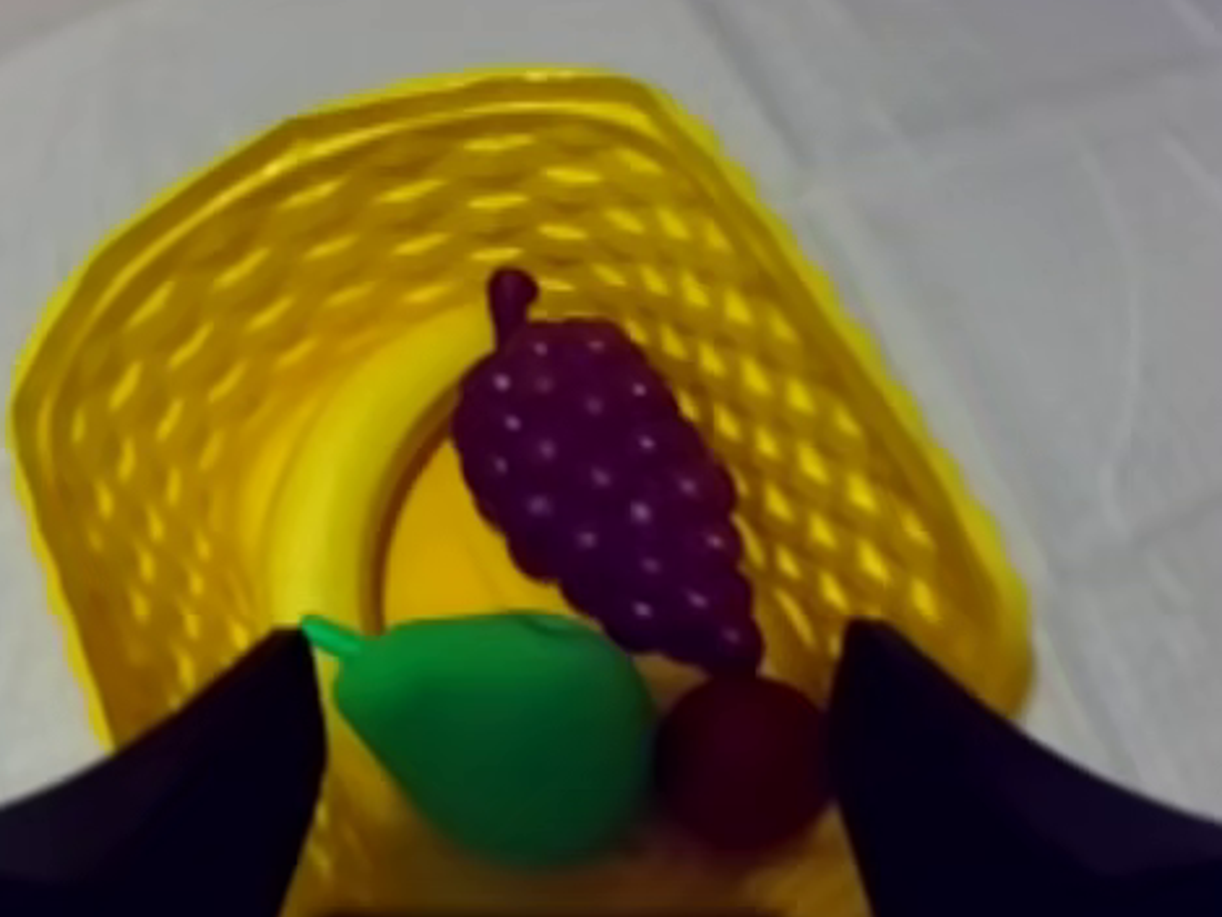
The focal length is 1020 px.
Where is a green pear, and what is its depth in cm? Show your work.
Location: (493, 704)
Edges: (366, 744), (650, 736)
Apparent size = √((650 - 366)² + (744 - 736)²) = 284 px
True size ≈ 6.9 cm
Distance from the camera = focal length × true size / apparent size = 1020 × 6.9 / 284 = 24.8 cm
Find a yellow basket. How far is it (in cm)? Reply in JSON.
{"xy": [543, 170], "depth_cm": 27.3}
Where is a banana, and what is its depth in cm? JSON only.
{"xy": [379, 415], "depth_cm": 27.6}
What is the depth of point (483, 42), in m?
0.384
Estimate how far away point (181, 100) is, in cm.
37.4
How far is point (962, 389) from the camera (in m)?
0.324
